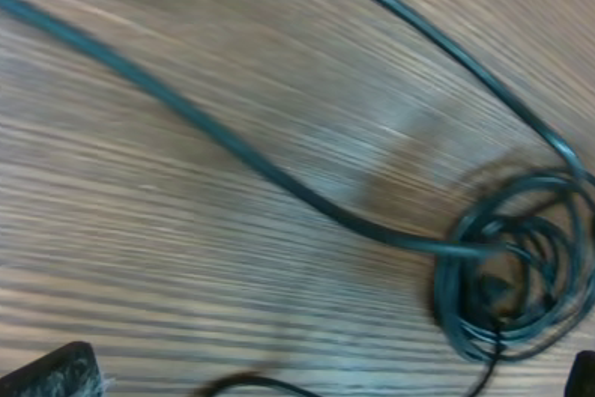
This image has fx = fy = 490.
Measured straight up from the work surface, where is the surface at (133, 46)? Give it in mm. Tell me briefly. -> Relative to the work surface, the height of the surface at (133, 46) is 0 mm.
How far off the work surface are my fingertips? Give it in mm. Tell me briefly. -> The fingertips are 84 mm off the work surface.
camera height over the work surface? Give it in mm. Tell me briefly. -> The lens's height over the work surface is 154 mm.
